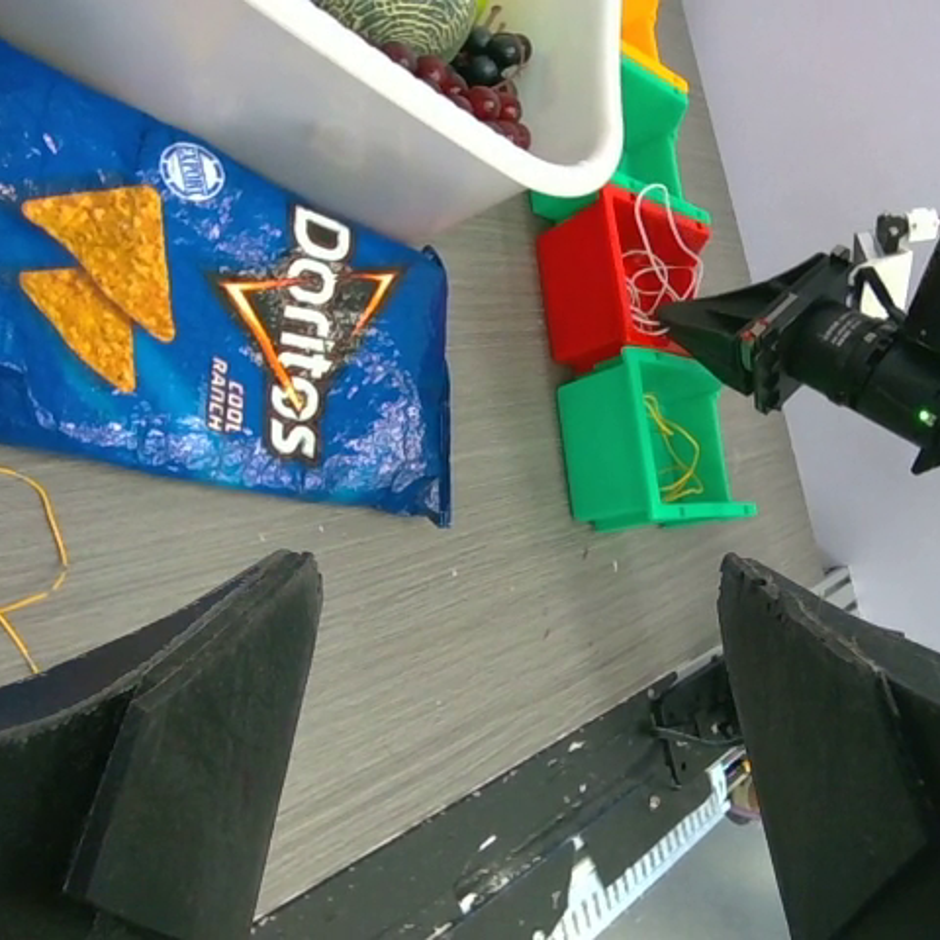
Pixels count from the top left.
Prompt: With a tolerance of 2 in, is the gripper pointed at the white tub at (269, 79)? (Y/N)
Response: N

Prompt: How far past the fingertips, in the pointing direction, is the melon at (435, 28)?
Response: About 36.3 cm along the axis.

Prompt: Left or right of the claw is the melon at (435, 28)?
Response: The answer is left.

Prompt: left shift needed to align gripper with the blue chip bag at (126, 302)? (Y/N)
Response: Y

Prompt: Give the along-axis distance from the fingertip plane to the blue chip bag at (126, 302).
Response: 19.9 cm.

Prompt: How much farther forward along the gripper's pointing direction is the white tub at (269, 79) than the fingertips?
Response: Estimated 25.6 cm.

